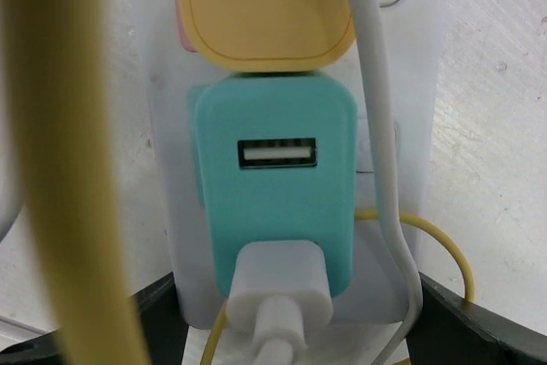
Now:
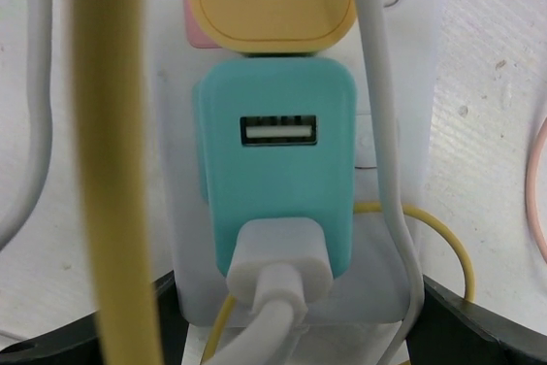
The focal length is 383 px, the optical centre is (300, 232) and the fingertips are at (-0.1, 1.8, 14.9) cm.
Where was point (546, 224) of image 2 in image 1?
out of view
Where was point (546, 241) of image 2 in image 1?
out of view
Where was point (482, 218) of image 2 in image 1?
[509, 184]
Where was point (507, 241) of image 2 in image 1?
[531, 210]
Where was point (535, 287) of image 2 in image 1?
out of view
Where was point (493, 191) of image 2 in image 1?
[521, 156]
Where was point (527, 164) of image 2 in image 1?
out of view
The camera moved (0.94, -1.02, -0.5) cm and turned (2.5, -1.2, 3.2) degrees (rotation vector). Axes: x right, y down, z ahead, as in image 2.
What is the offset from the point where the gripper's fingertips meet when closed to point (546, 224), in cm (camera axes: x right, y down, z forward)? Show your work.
Match in image 1: out of view, so can't triangulate
Estimated depth ≈ 14.0 cm
Right of the camera = (x − centre x) × depth ÷ focal length = (546 − 300) × 14.0 ÷ 383 = 9.0 cm
Down from the camera = (y − centre y) × depth ÷ focal length = (224 − 232) × 14.0 ÷ 383 = -0.3 cm
From the fingertips = (right, down, depth) − fingertips = (9.0, -0.3, 14.0) − (-0.1, 1.8, 14.9) = (9.1, -2.1, -0.9) cm
Would the fingertips close on that exact spot? no
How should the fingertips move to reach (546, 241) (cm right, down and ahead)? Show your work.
Match in image 1: out of view, so can't triangulate
Estimated depth ≈ 14.2 cm
Right of the camera = (x − centre x) × depth ÷ focal length = (546 − 300) × 14.2 ÷ 383 = 9.1 cm
Down from the camera = (y − centre y) × depth ÷ focal length = (241 − 232) × 14.2 ÷ 383 = 0.3 cm
From the fingertips = (right, down, depth) − fingertips = (9.1, 0.3, 14.2) − (-0.1, 1.8, 14.9) = (9.2, -1.5, -0.7) cm
Would the fingertips close on that exact spot? no
